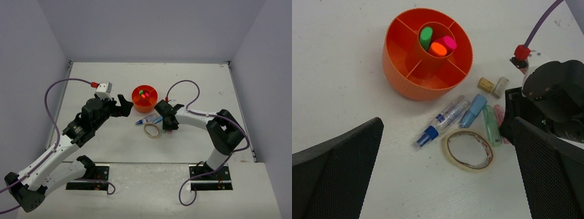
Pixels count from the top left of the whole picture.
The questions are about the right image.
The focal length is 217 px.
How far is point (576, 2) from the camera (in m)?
0.740
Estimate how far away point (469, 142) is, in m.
0.423
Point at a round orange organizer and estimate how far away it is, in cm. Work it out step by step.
Location: (395, 72)
Edge pixels: (399, 15), (449, 90)
Span in pixels = sqrt((449 - 399)^2 + (90 - 15)^2) = 90 px
True span: about 14.7 cm
Depth = focal length * true span / span in pixels = 217 * 14.7 / 90 = 35.4 cm
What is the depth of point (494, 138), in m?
0.433
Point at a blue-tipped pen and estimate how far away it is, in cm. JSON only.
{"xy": [442, 121], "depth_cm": 39.8}
